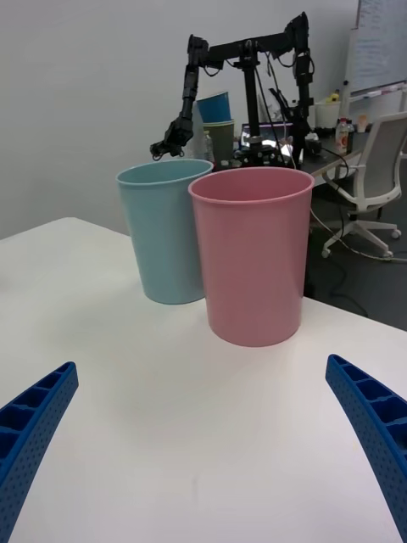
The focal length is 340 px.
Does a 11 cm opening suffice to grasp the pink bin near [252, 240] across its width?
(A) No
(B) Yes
A
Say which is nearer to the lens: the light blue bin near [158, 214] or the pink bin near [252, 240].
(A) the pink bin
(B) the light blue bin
A
